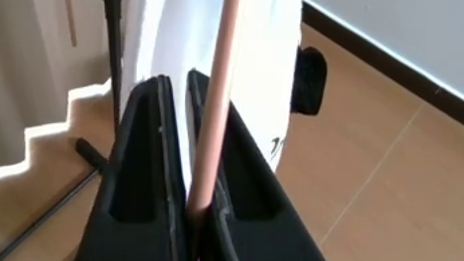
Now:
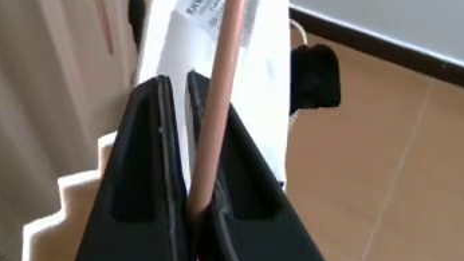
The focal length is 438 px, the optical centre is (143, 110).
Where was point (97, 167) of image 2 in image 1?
[65, 120]
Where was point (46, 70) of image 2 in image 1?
[22, 24]
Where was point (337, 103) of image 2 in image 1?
[316, 110]
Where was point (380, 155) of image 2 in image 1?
[349, 167]
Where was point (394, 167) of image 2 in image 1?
[360, 182]
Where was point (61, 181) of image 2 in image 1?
[27, 131]
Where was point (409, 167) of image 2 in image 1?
[374, 185]
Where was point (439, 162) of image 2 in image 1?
[405, 185]
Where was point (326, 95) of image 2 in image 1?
[306, 102]
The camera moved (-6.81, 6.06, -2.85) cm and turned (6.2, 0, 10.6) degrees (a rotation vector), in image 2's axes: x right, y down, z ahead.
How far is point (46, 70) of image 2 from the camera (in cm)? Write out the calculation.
Match in image 1: (22, 24)
Lens distortion: small
With the camera's turn undone = (22, 24) rotated by (-6.2, 0, -10.6) degrees = (14, 95)
Disparity in x = 14 - 46 = -32 px
Pixels from centre = 14 - 143 = -129 px
Depth = (focal length × move right - pixels from centre × move ahead) / disparity = (438 × (-6.81) - (-129) × (-2.85)) / (-32) = (-2982.78 - 367.65) / (-32) = -3350.43 / (-32) = 104.7 cm
